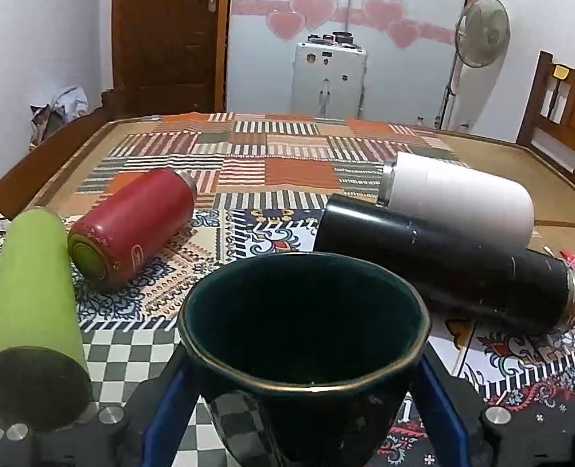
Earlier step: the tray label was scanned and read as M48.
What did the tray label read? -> The tray label read M48.
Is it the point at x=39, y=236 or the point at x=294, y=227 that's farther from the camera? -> the point at x=294, y=227
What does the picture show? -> Several cup-like containers lie on a table with a patterned cloth, while another is held up close to the camera, with a fan and a white boxy object in the background.
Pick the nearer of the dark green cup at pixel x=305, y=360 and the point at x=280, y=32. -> the dark green cup at pixel x=305, y=360
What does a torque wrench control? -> It controls how much turning force is applied to a fastener.
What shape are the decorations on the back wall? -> They are heart-shaped.
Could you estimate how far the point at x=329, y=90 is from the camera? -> about 170.0 centimeters
